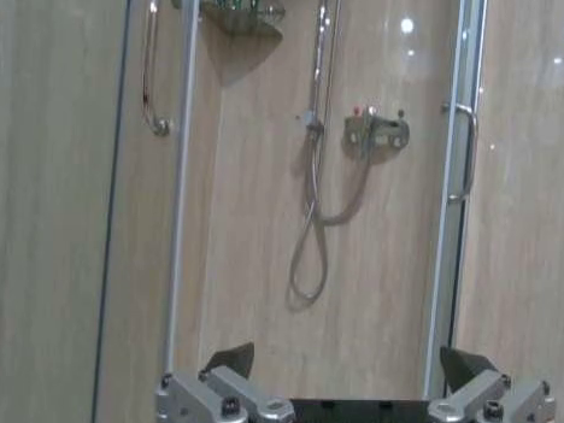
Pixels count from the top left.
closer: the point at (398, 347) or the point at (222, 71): the point at (398, 347)
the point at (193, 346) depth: 1.3 meters
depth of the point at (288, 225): 1.2 meters
